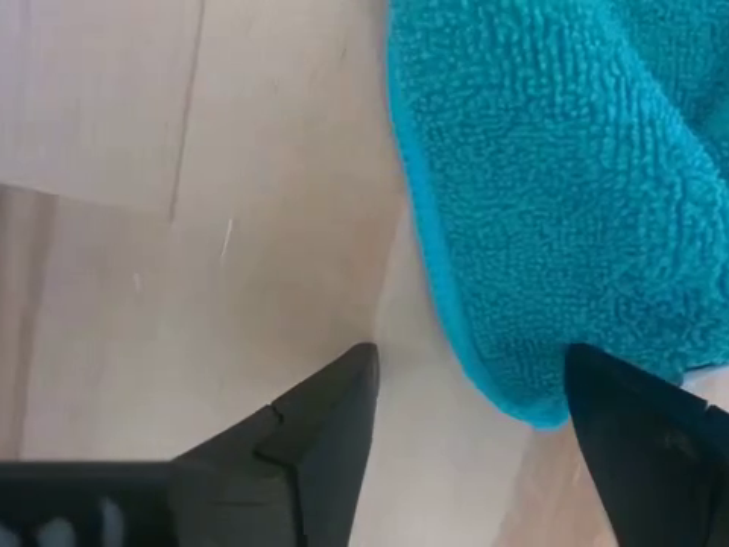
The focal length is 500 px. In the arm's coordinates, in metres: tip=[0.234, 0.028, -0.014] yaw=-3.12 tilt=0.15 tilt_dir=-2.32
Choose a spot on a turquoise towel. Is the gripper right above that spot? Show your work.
Turquoise towel: at (653, 143)
Going straight down, the gripper lands at: (471, 359)
Error right in the image ~ 0.034 m
Error up in the image ~ 0.046 m
Image right, in the arm's axes = (cos(yaw), sin(yaw)) = (cos(-3.12), sin(-3.12)) = (-1.000, -0.022)
Image up, in the arm's axes = (-sin(yaw), cos(yaw)) = (0.022, -1.000)
Move = error right * image right + error up * image up = 0.034 * (-1.000, -0.022) + 0.046 * (0.022, -1.000) = (-0.033, -0.047) m
Target = tip + move = (0.234, 0.028) + (-0.033, -0.047) = (0.201, -0.019) m
Distance to move = sqrt((-0.033)**2 + (-0.047)**2) = 0.057 m
Lined up (within 0.02 m)? 0.057 >= 0.02, so no
